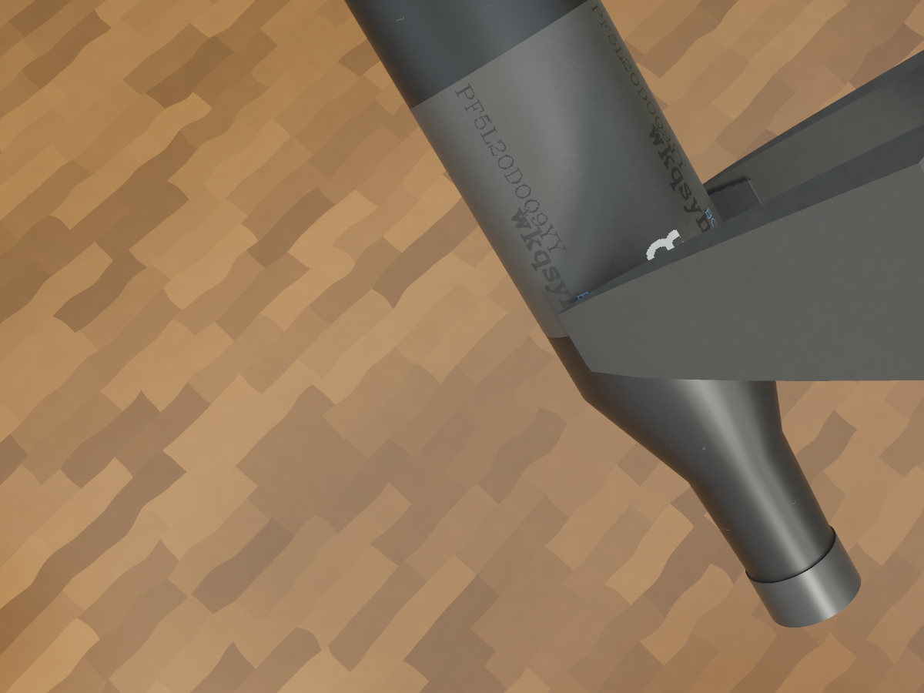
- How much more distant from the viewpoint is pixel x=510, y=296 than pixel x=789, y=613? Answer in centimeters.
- 119.7 centimetres behind.
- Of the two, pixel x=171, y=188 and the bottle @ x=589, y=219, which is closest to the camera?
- I'd say the bottle @ x=589, y=219.
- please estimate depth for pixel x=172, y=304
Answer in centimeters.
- It's roughly 154.5 centimetres from the lens.
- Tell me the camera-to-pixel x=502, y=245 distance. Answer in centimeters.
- I'd say 32.7 centimetres.
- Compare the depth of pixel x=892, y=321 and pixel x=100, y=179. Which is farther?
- It would be pixel x=100, y=179.
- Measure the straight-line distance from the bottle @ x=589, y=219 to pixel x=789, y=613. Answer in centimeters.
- Somewhere around 13.9 centimetres.
